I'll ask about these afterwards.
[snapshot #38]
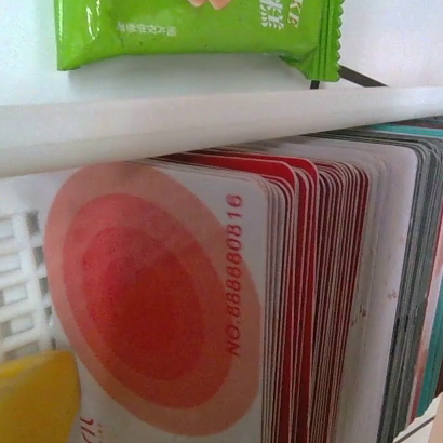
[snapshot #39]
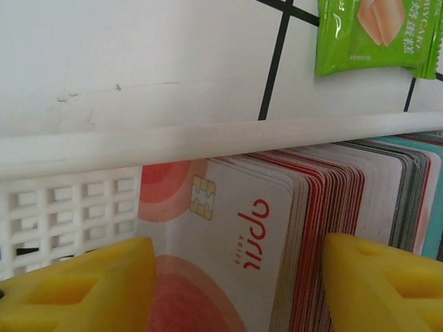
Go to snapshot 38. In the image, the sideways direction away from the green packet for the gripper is right.
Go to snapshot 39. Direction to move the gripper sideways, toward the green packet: right.
